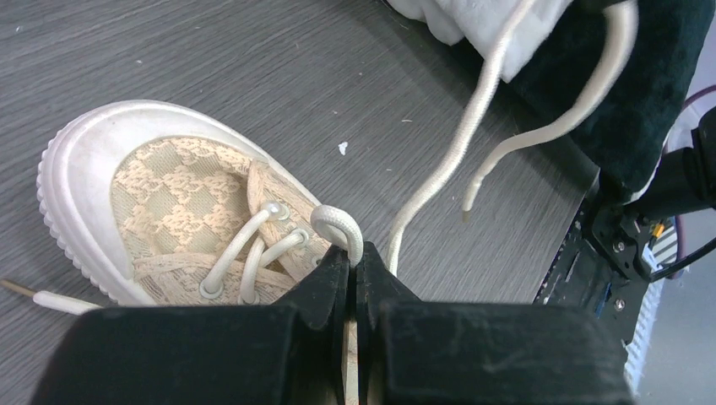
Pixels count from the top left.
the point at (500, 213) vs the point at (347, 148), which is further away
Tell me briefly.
the point at (500, 213)

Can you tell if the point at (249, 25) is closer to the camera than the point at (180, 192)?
no

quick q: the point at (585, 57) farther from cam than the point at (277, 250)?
yes

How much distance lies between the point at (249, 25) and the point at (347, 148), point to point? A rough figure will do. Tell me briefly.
roughly 11 cm

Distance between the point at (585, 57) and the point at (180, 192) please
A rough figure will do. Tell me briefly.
~29 cm

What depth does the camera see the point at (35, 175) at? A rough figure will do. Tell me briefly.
The depth is 17 cm.

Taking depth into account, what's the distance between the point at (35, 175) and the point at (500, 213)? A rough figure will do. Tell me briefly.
Best guess: 30 cm.

